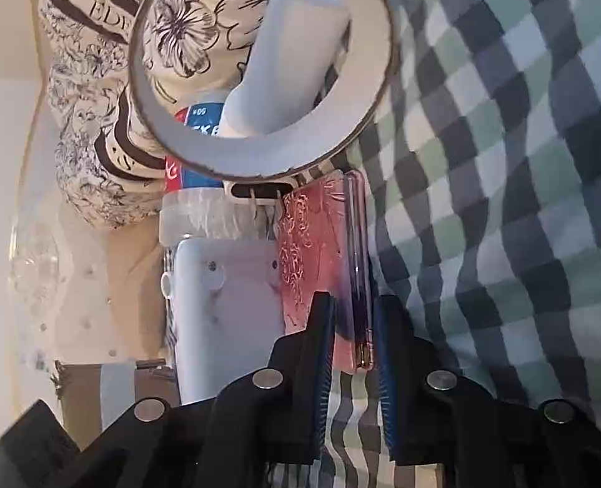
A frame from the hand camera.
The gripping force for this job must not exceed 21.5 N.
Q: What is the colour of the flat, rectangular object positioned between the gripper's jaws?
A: The flat, rectangular object is pinkish red.
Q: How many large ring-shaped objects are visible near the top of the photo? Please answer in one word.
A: One
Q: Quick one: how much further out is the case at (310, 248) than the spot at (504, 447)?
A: approximately 9.5 cm
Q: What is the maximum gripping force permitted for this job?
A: The maximum permitted gripping force is 21.5 N.
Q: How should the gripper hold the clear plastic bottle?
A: Gently, without crushing it.
